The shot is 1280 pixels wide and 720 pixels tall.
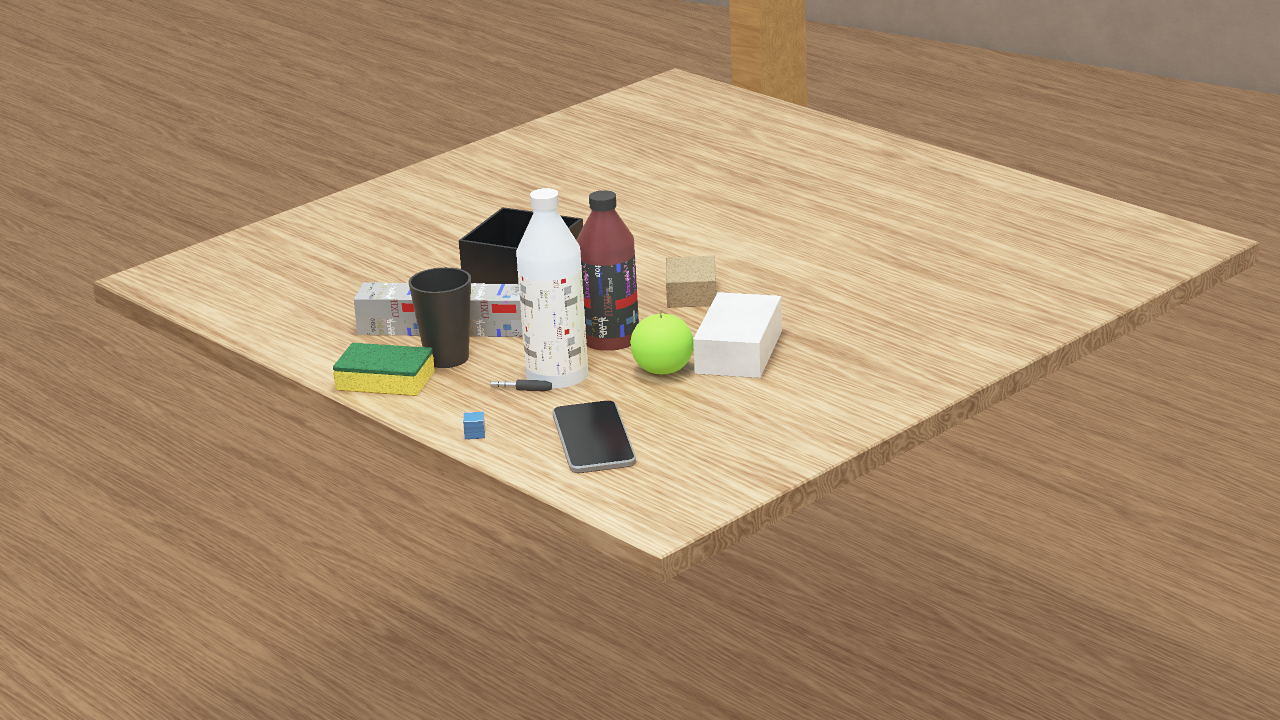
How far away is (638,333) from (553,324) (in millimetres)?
96

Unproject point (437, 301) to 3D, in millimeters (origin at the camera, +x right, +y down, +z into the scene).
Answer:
(-222, -64, 2764)

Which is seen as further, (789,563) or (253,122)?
(253,122)

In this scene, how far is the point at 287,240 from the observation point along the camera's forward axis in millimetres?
3164

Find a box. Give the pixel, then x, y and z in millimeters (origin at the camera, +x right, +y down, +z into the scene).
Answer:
(738, 335), at (107, -27, 2745)

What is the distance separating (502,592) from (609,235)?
144.0 cm

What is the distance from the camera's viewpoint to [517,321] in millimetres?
2863

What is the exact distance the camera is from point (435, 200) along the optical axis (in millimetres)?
3259

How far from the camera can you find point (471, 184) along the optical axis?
10.837ft

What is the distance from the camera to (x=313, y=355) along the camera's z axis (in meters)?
2.856

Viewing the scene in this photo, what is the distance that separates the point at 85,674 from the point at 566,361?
1524 mm

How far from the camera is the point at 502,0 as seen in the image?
22.821 ft

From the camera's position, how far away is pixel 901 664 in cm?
385.6

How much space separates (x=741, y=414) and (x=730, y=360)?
0.308 feet

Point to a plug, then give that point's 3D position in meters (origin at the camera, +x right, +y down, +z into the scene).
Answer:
[524, 385], at (-0.125, 0.028, 2.741)

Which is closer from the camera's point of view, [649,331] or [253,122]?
[649,331]

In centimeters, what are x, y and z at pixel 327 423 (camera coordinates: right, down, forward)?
(-58.0, 11.8, 468.8)

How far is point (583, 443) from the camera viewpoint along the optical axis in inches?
102.83

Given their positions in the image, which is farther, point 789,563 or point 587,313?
point 789,563
